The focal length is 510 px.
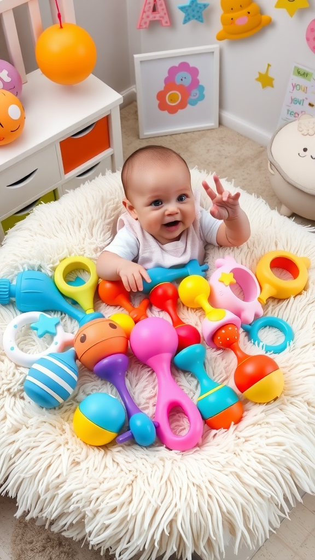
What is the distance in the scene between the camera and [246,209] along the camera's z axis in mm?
1277

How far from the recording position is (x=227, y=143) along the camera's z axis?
1.87 metres

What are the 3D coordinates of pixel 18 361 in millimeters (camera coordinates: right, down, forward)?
(-273, 161, 1008)

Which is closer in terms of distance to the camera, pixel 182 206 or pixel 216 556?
pixel 216 556

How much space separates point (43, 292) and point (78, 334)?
0.47 ft

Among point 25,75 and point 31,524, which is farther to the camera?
point 25,75

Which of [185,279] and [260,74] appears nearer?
[185,279]

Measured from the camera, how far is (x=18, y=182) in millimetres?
1372

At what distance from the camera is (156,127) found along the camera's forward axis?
6.19 feet

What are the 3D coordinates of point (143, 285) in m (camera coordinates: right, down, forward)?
(-0.03, 0.01, 1.13)

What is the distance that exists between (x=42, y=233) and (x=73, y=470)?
0.56 m

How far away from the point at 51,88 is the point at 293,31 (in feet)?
2.41

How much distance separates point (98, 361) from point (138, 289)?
19 centimetres

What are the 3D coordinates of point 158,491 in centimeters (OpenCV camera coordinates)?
(0, 35, 85)

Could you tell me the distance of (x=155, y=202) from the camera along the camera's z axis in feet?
3.63

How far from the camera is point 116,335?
99 cm

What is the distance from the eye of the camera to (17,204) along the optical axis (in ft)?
4.52

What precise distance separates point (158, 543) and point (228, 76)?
150 centimetres

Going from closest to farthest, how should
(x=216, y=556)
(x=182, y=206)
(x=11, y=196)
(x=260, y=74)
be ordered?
(x=216, y=556)
(x=182, y=206)
(x=11, y=196)
(x=260, y=74)

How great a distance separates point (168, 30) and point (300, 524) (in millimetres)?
1575

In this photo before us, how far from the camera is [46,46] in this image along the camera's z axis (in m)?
1.31

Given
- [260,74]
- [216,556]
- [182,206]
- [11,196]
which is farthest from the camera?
[260,74]

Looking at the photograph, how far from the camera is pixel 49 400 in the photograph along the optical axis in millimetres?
926
